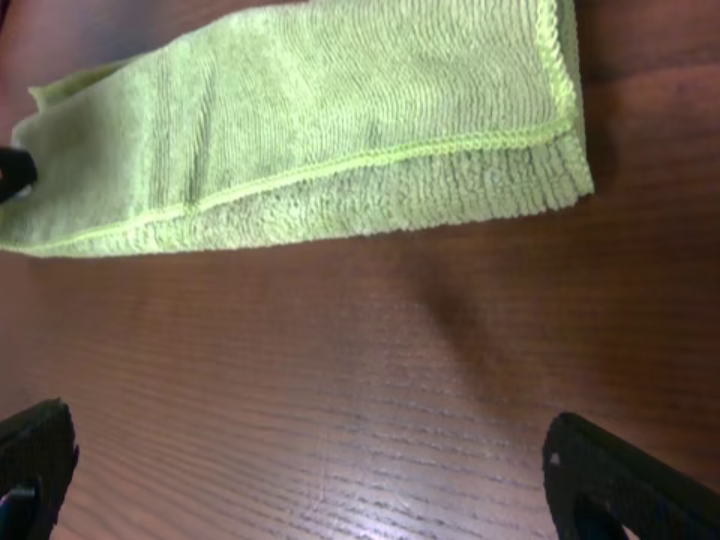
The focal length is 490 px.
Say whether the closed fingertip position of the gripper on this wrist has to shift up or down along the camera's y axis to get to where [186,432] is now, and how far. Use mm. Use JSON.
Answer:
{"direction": "down", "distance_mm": 33}

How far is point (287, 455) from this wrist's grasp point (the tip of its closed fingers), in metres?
0.086

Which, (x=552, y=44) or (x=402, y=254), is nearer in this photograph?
(x=552, y=44)

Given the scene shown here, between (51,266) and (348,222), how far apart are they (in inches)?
8.10

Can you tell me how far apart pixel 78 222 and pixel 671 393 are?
9.78 inches

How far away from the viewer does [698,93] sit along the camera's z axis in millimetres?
139

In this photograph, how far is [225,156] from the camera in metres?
0.195

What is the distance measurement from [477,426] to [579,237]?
0.202 ft

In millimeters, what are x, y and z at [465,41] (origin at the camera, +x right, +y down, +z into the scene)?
(28, -62, 136)

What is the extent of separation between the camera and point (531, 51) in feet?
0.419

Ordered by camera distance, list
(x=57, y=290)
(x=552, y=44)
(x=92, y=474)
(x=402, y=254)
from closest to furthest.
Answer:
1. (x=552, y=44)
2. (x=402, y=254)
3. (x=92, y=474)
4. (x=57, y=290)

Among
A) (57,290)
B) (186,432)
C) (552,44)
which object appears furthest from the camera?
(57,290)

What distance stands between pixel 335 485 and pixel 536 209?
0.108 metres

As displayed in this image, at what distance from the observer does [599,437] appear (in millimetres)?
86

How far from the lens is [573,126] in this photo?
13.1cm

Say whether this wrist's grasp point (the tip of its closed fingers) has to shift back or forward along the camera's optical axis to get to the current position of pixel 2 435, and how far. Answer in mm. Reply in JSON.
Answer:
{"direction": "back", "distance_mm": 25}

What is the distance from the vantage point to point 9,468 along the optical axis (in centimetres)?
7.0

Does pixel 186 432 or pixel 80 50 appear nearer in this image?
pixel 186 432

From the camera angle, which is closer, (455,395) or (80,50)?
(455,395)

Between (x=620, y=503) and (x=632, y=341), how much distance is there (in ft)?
0.216

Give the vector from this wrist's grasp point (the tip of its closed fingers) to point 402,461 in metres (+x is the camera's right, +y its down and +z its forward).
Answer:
(0.023, 0.025, 0.060)

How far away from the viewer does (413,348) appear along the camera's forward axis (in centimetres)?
16.0

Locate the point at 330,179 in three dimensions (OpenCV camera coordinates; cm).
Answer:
(-1.1, -3.3, 17.4)

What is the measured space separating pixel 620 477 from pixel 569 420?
0.016 m

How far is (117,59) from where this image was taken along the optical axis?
0.914ft

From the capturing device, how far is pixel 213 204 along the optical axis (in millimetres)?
193

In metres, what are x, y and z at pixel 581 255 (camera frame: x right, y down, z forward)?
(0.062, -0.004, 0.144)
